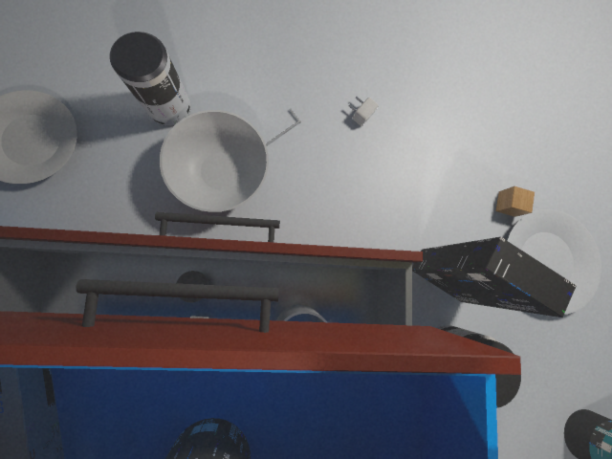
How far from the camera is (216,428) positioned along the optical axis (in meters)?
0.28

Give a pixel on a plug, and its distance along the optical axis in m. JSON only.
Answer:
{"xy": [363, 110], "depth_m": 0.500}

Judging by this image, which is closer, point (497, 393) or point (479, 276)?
point (479, 276)

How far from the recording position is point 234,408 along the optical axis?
0.30 meters

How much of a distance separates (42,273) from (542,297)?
60.7 cm

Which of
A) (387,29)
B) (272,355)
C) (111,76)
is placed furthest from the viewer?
(387,29)

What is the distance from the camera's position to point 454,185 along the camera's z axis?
0.53 metres

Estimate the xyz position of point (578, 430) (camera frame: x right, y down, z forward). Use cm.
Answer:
(41.1, 30.4, 47.3)

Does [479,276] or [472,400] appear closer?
[472,400]

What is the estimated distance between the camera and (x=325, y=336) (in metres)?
0.25

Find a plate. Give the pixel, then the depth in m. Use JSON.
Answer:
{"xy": [33, 136], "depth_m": 0.460}

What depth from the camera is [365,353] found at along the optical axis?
20.2cm

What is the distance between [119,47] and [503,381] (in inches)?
24.30

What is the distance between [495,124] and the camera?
55.4 centimetres

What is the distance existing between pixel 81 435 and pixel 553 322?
0.65 meters

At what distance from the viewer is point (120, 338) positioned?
0.682 feet

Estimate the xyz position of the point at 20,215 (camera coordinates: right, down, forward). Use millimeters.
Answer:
(-408, -20, 447)

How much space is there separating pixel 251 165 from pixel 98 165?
22.7 cm

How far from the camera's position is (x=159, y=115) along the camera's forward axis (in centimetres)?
45.1

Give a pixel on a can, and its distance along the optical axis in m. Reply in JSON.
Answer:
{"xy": [150, 76], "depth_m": 0.373}

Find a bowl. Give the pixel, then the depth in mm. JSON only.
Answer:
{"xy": [213, 161], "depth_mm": 485}
